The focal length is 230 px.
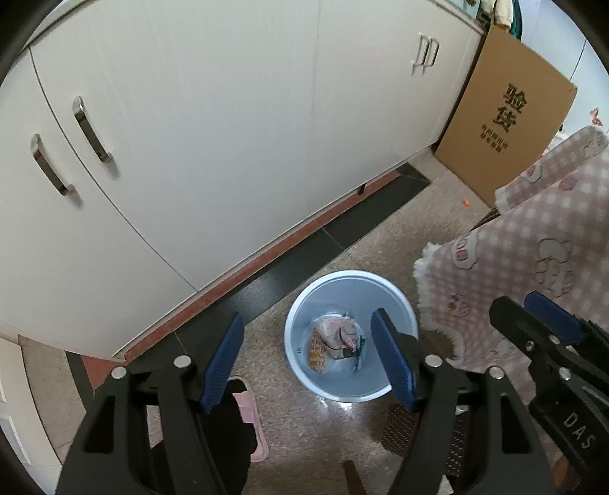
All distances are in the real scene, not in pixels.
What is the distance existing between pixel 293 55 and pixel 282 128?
5.55 inches

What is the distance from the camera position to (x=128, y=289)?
1.277 ft

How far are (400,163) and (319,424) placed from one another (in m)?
1.012

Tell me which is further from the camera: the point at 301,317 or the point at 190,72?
the point at 301,317

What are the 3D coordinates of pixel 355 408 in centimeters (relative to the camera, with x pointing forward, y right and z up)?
(53.5, 13.4, -42.0)

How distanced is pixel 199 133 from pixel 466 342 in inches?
22.70

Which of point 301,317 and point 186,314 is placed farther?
point 186,314

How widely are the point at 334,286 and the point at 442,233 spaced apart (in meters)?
0.610

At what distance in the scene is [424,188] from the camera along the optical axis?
3.006 feet

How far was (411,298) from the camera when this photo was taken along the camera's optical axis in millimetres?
687

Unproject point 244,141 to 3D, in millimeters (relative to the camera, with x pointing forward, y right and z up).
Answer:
(343, -101, 186)

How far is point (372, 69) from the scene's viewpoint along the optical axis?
1.192 ft

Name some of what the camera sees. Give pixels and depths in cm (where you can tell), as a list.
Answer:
- cardboard box (506, 114)
- pale blue wastebasket (404, 305): 41.3 cm

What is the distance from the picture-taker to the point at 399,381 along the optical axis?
71mm

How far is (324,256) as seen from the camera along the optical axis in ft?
2.443

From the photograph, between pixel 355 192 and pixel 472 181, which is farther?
pixel 472 181

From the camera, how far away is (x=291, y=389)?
0.557 metres

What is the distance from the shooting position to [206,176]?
1.138 ft
